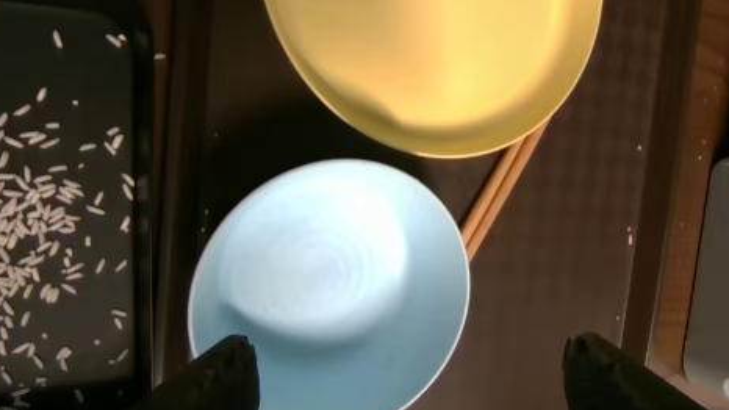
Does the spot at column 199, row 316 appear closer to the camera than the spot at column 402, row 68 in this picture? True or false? true
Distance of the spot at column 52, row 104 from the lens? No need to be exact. The spot at column 52, row 104 sits about 21 centimetres away.
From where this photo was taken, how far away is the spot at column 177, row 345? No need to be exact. That's 24 centimetres.
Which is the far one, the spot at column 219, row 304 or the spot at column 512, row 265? The farther one is the spot at column 512, row 265.
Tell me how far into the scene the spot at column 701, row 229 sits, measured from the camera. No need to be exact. It's roughly 35 centimetres from the lens.
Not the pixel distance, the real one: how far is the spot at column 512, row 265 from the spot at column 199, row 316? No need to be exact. I'd say 17 centimetres.
